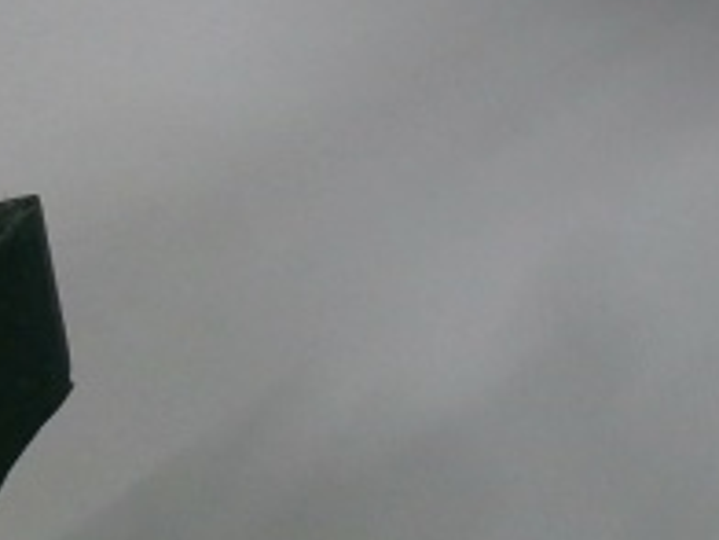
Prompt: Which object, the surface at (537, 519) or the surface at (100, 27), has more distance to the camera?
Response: It would be the surface at (100, 27).

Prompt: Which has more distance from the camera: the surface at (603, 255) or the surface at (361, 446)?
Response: It would be the surface at (603, 255).

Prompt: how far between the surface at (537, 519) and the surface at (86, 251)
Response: approx 3.7 inches

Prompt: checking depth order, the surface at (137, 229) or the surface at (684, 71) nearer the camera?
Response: The surface at (137, 229) sits closer.

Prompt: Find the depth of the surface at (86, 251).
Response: Roughly 5.9 inches.

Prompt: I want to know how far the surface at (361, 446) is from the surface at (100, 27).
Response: The distance is about 4.5 inches.

